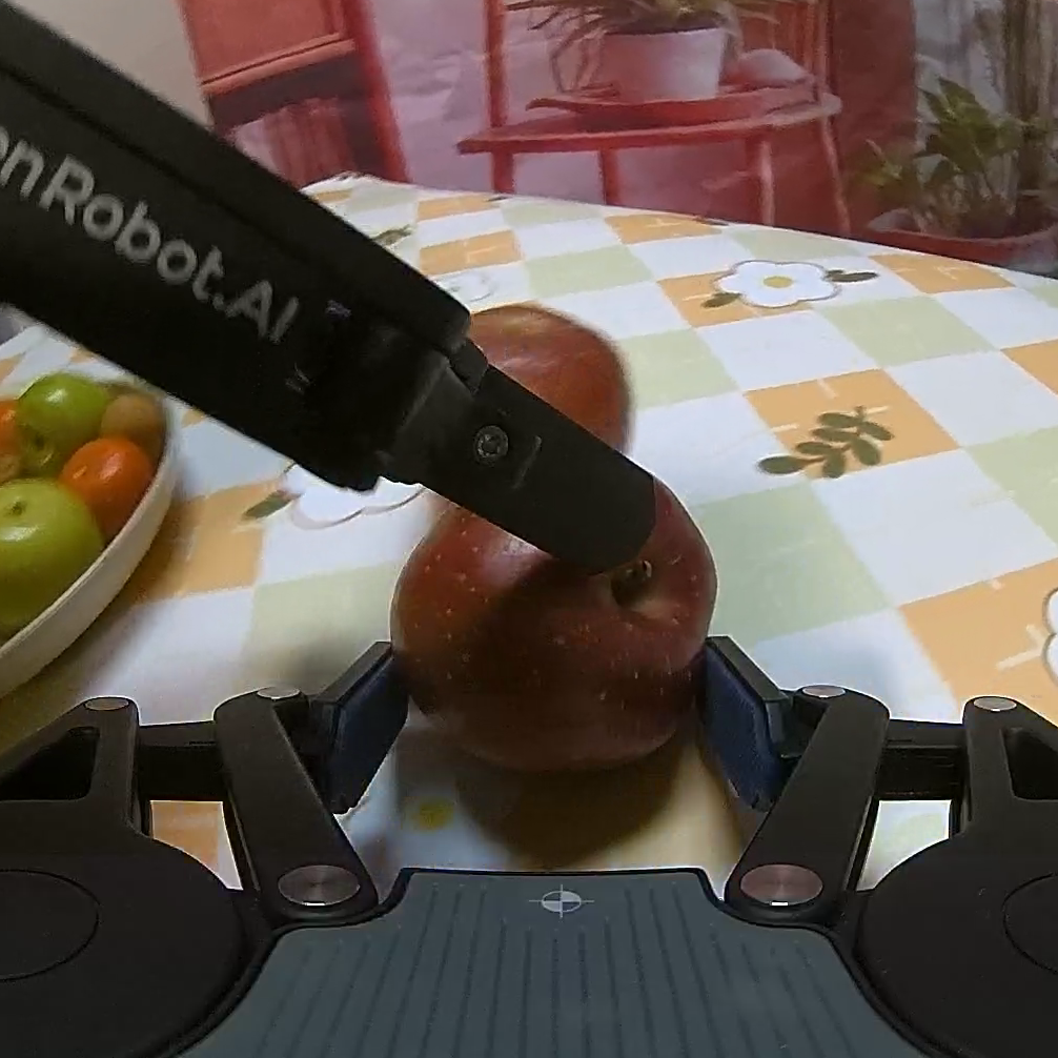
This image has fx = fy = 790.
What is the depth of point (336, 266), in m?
0.075
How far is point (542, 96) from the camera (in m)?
0.815
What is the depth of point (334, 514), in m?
0.246
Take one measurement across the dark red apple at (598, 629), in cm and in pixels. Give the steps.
True size ≈ 5.4 cm
Edges: (396, 654), (710, 616)
Apparent size = √((710 - 396)² + (654 - 616)²) = 316 px
